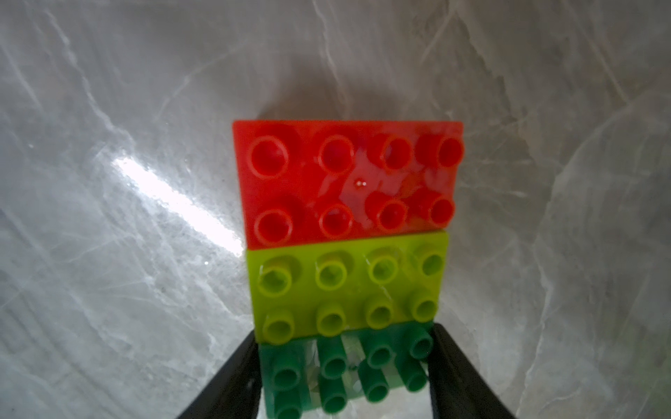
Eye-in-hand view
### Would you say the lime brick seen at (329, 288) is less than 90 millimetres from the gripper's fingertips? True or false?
true

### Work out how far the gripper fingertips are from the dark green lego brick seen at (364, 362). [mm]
16 millimetres

